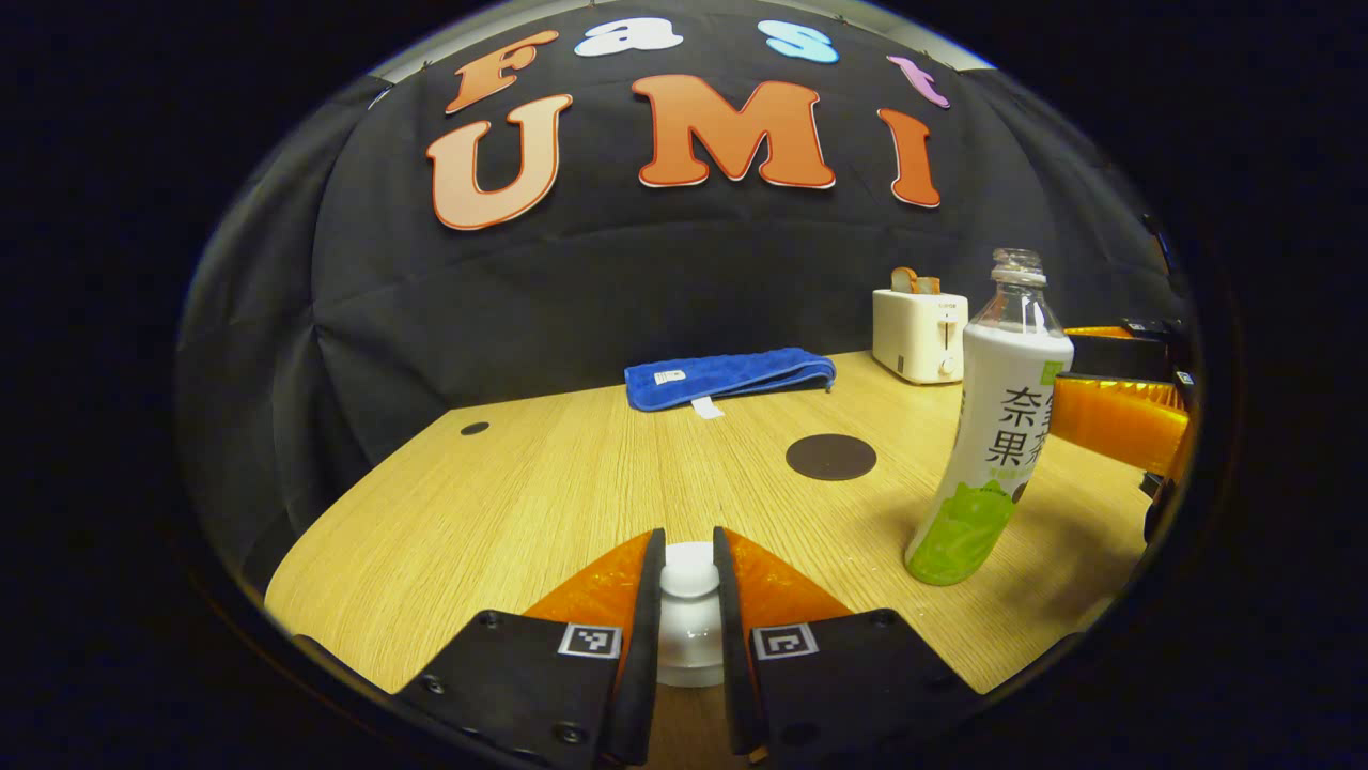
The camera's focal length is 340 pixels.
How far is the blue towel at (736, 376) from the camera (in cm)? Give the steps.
Physical size ≈ 36.5 cm
Opposite edges: (626, 389), (833, 365)
Apparent size = √((833 − 626)² + (389 − 365)²) = 208 px
Depth = focal length × physical size / apparent size = 340 × 36.5 / 208 = 59.7 cm
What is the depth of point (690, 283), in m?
0.585
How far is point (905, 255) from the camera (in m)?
0.541
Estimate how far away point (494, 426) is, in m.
0.547
